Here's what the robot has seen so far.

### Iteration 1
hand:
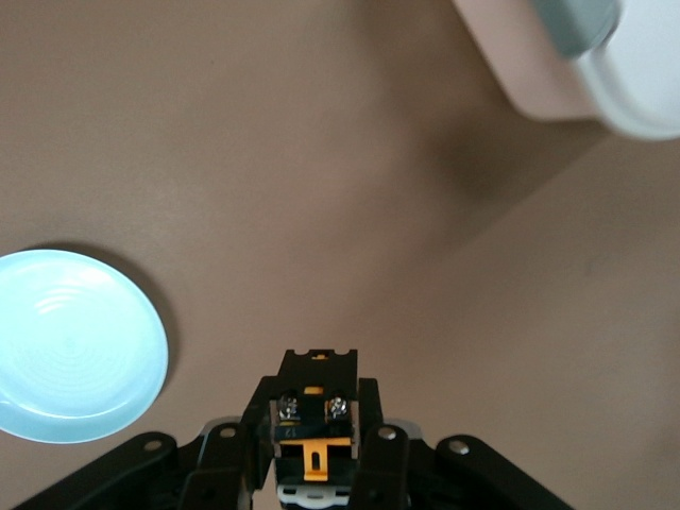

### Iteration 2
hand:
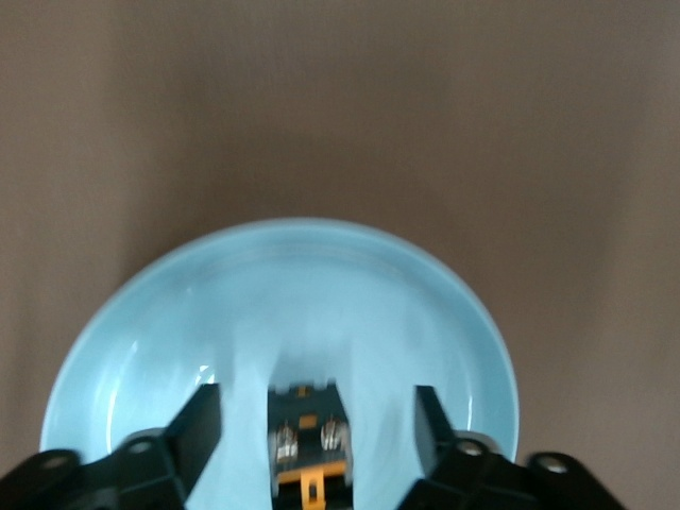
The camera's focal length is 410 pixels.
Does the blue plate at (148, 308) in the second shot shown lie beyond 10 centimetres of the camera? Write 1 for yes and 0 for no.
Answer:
1
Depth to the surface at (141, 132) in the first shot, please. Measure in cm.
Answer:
approx. 34.8 centimetres
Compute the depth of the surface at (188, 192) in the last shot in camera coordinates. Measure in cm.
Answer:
approx. 15.9 centimetres
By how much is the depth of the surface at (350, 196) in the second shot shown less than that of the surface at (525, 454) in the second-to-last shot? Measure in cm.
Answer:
31.1 centimetres
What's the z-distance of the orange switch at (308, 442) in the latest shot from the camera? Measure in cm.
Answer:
approx. 14.6 centimetres
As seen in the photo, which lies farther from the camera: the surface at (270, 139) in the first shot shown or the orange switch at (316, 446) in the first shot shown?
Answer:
the surface at (270, 139) in the first shot shown
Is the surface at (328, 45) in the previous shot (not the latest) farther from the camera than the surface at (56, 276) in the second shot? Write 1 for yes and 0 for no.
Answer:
1
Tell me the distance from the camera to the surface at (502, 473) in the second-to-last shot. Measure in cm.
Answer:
approx. 9.9 centimetres
